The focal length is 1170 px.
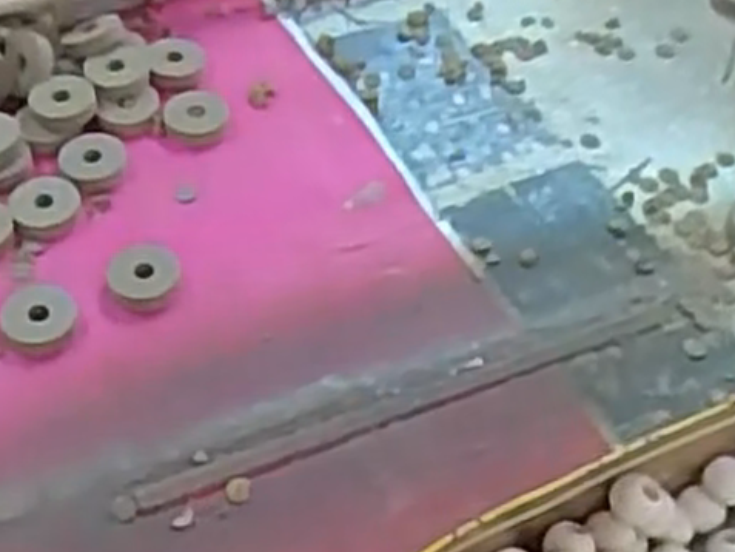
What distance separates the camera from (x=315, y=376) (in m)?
0.529

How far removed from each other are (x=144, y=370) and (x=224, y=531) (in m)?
0.093

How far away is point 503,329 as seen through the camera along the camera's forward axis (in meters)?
0.556

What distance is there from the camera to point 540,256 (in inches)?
23.13

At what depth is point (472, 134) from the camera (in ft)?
2.108

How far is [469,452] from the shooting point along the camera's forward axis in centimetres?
50.8

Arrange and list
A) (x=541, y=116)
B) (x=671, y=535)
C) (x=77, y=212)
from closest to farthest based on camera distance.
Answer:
(x=671, y=535) → (x=77, y=212) → (x=541, y=116)

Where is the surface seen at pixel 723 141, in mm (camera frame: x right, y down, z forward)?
(192, -73, 646)

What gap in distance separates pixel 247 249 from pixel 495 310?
0.408 ft

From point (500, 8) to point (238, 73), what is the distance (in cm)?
16.7

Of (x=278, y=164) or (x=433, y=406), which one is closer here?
(x=433, y=406)

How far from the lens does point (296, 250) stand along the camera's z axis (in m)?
0.571

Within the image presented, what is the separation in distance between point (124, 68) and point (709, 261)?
32.8 centimetres

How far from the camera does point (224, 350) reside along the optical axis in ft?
1.770

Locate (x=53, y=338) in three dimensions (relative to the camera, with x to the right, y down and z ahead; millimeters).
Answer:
(-145, 29, 533)

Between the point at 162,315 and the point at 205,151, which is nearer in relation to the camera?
the point at 162,315

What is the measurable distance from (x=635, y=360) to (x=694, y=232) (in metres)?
0.089

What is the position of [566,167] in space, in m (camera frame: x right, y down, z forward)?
(0.106, -0.058, 0.634)

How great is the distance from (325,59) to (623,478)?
33.5cm

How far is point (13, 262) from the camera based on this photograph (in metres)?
0.565

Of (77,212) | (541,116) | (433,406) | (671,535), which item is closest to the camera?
(671,535)

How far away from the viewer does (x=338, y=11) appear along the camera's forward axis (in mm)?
718

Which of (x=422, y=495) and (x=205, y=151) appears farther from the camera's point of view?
(x=205, y=151)
